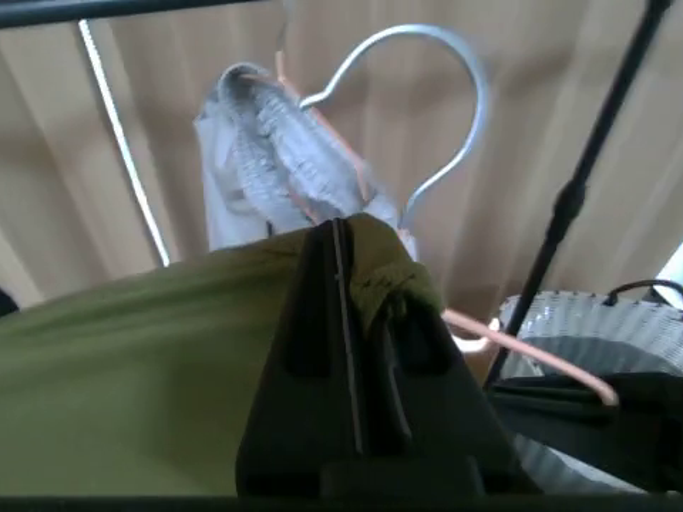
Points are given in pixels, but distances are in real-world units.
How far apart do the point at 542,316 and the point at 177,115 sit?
0.809 meters

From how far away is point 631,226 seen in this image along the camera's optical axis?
1.222 m

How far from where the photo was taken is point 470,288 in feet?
3.977

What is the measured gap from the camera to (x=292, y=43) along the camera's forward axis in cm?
65.4

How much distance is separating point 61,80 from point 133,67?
3.89 inches

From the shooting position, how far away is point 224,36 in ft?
2.015

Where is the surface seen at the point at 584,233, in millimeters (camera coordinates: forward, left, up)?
(1188, -602, 55)

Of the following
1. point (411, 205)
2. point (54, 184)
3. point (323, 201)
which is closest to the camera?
point (323, 201)

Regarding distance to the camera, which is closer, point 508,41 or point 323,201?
point 323,201

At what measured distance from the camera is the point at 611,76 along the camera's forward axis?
33.78 inches

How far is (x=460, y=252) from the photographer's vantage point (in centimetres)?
109.9

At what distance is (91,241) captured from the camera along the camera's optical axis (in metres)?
0.823

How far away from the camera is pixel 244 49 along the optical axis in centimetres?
63.6

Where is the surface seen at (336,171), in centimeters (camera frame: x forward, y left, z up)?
(42.0, 0.6, 7.6)

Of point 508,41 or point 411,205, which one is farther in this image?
point 411,205

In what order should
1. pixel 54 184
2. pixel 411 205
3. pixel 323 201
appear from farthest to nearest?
1. pixel 411 205
2. pixel 54 184
3. pixel 323 201

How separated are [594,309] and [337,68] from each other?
0.727m

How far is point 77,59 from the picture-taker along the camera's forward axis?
0.564 metres

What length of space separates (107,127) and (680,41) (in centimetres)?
97.8

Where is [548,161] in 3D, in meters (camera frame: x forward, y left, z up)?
(0.968, -0.419, 0.193)

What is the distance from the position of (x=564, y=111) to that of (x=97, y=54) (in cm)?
79.2

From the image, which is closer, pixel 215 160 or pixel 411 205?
pixel 215 160

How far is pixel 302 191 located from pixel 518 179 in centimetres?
68.4
